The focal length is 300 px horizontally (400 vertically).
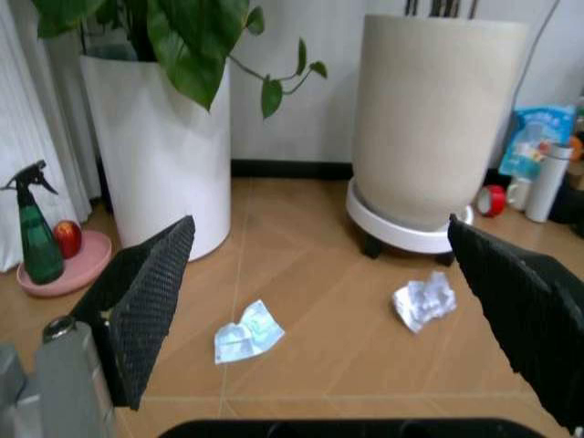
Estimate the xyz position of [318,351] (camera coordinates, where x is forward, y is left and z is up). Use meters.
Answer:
(0.660, -0.066, -0.218)

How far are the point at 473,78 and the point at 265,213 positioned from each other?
2.275 ft

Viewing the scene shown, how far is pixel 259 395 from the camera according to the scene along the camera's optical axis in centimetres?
58.0

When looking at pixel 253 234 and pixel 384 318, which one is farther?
pixel 253 234

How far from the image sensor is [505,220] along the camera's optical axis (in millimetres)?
1129

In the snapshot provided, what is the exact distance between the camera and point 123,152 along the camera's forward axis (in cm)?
72.9

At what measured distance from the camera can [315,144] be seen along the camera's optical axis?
1.278m

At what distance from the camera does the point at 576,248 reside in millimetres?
1013

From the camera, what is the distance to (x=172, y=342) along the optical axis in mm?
656

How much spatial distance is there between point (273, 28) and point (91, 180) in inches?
30.76

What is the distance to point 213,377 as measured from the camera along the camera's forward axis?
60.4cm

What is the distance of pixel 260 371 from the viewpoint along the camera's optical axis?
2.026ft

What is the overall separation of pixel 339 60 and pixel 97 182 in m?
0.977

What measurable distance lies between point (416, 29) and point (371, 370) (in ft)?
1.925

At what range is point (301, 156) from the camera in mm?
1295

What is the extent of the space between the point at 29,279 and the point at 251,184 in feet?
2.456

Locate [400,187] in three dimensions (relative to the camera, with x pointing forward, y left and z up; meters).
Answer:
(0.805, -0.301, 0.069)

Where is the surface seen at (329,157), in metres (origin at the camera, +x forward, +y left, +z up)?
(1.302, -0.178, 0.210)

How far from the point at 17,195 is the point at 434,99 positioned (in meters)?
1.011

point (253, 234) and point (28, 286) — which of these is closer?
point (28, 286)

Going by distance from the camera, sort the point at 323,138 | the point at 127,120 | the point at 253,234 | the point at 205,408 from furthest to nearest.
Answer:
the point at 323,138 > the point at 253,234 > the point at 127,120 > the point at 205,408

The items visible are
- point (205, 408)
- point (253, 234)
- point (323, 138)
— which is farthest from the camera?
point (323, 138)

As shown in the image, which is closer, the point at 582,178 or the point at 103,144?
the point at 103,144
